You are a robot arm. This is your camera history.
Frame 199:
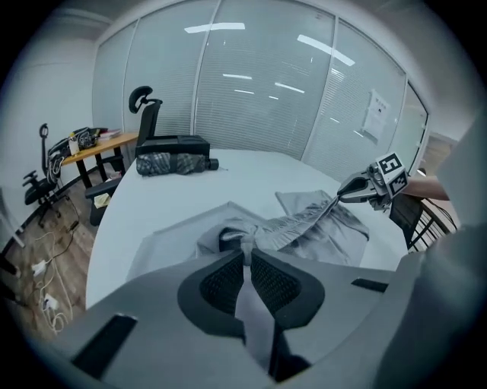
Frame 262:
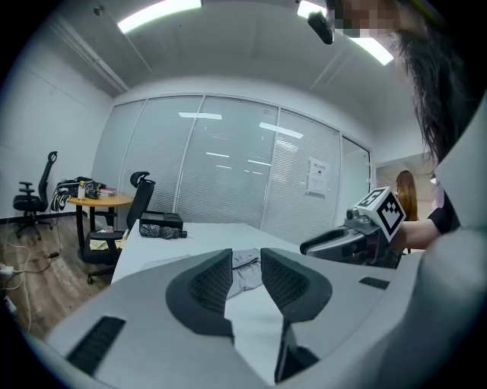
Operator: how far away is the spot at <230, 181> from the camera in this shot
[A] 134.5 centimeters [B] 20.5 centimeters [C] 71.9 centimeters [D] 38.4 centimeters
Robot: A
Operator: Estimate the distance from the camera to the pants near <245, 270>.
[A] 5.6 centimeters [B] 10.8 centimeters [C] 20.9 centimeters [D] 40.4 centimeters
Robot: D
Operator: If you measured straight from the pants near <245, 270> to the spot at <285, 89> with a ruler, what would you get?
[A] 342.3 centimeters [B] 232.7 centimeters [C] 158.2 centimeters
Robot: B
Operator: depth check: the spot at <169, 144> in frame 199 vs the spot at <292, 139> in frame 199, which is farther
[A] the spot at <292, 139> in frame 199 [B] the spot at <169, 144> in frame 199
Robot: A
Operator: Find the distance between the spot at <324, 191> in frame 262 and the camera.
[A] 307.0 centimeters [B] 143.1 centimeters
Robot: B
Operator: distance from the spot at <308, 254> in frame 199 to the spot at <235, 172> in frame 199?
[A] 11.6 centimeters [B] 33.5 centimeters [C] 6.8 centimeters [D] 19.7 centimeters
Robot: B
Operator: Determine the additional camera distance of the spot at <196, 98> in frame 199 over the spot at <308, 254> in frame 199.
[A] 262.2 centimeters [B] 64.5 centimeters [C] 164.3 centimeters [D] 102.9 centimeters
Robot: B
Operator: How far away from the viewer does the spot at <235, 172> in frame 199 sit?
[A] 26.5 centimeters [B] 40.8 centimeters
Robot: B
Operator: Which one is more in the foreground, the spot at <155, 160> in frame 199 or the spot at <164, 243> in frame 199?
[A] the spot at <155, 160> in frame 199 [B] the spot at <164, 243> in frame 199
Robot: B
